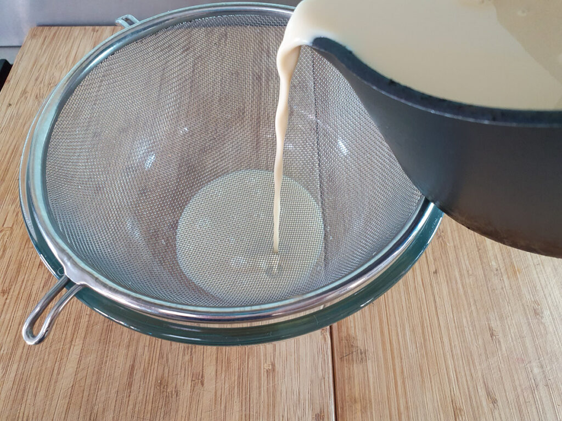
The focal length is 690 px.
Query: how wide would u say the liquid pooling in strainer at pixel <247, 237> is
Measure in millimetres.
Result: The physical width of the liquid pooling in strainer at pixel <247, 237> comes out to 91 mm.
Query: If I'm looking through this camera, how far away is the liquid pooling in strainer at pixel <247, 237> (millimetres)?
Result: The z-distance from the camera to the liquid pooling in strainer at pixel <247, 237> is 427 mm.
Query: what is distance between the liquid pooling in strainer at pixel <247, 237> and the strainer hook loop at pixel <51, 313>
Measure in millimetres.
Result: From the liquid pooling in strainer at pixel <247, 237> to the strainer hook loop at pixel <51, 313> it is 148 mm.
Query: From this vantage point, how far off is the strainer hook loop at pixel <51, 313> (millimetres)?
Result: The camera is separated from the strainer hook loop at pixel <51, 313> by 306 mm.
